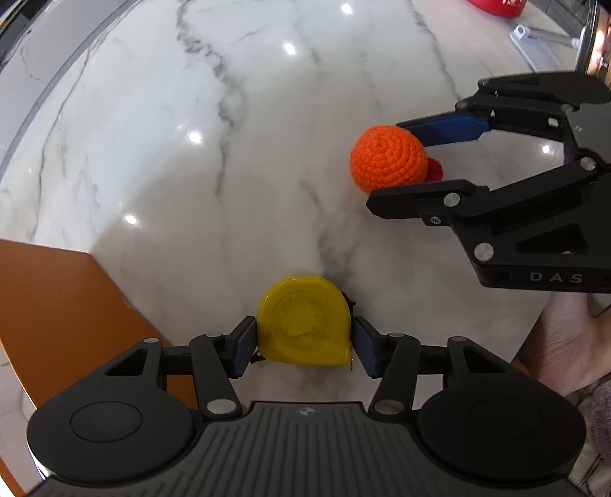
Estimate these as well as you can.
What's the distance to the white marble table at pixel (x=172, y=152) from the camera position? No need to be exact. Use a full sentence. The white marble table at pixel (x=172, y=152) lies at roughly 187 mm from the camera.
Next: the surface at (x=210, y=285) or the orange crocheted ball at pixel (x=388, y=156), which is closer to the camera? Use a full sentence. Between the surface at (x=210, y=285) and the orange crocheted ball at pixel (x=388, y=156), the lens is nearest to the orange crocheted ball at pixel (x=388, y=156).
The yellow tape measure at pixel (x=301, y=325) is how far from the camera? No need to be exact. Use a full sentence. The depth of the yellow tape measure at pixel (x=301, y=325) is 139 mm.
what is distance between the yellow tape measure at pixel (x=301, y=325) and the orange crocheted ball at pixel (x=388, y=156)
No need to be exact. Use a full sentence. The distance of the yellow tape measure at pixel (x=301, y=325) from the orange crocheted ball at pixel (x=388, y=156) is about 94 mm.
How far does the camera sit from the surface at (x=258, y=211)? No need to be exact. Use a full sentence. From the viewpoint of this photo, the surface at (x=258, y=211) is 177 mm away.
What is the depth value of the surface at (x=260, y=270)? No need to be exact. Use a full sentence. Measured from the camera, the surface at (x=260, y=270) is 174 mm away.
